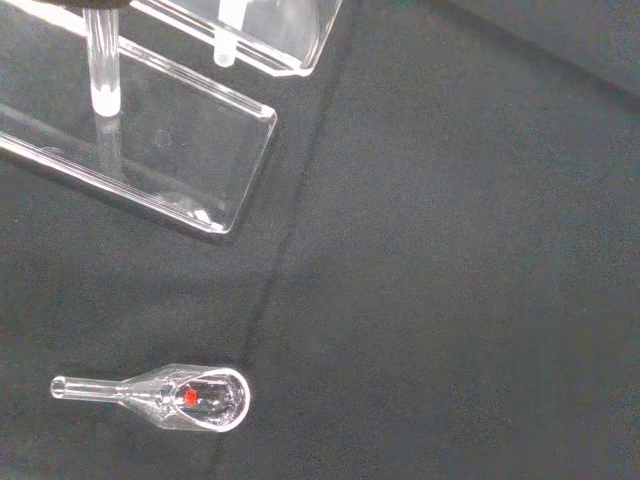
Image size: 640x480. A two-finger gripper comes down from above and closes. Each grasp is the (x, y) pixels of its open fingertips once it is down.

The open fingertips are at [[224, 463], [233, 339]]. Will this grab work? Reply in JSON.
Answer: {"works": true}

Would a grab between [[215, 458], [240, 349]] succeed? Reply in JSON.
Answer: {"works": true}

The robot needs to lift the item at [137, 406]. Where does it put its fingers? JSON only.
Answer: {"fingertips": [[177, 323], [215, 472]]}

